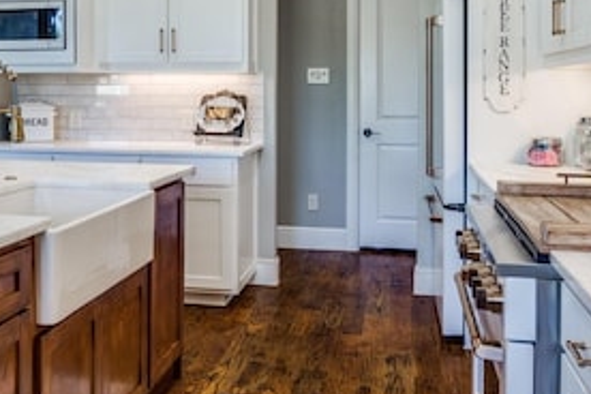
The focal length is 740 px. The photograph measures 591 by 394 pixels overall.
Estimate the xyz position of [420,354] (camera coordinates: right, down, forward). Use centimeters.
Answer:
(56, 70, 351)

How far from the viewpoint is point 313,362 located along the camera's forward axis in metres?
3.37

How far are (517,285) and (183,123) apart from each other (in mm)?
3365

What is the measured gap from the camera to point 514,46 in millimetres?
3273

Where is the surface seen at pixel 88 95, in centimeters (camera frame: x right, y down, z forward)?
(-135, -67, 474)

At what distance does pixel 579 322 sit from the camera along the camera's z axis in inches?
55.3

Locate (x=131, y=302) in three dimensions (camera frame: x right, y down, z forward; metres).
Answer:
(-0.55, 0.35, 2.47)

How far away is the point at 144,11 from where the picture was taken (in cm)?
429

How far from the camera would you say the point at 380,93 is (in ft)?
17.8

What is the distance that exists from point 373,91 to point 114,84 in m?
1.89

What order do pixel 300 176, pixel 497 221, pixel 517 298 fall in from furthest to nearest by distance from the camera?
pixel 300 176 > pixel 497 221 > pixel 517 298

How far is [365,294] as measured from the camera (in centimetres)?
449

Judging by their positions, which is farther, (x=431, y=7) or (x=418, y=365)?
(x=431, y=7)

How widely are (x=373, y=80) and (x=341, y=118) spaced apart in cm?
38

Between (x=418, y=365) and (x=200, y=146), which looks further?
(x=200, y=146)

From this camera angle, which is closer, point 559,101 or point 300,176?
point 559,101

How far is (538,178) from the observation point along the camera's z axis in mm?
2734

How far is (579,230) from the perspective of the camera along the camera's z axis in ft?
5.15

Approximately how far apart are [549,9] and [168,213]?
1747 millimetres

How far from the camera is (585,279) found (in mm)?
1349

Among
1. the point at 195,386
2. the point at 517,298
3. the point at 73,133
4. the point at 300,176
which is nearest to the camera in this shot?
the point at 517,298

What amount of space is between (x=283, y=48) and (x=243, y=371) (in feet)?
9.69

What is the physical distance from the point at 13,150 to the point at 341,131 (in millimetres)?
2394
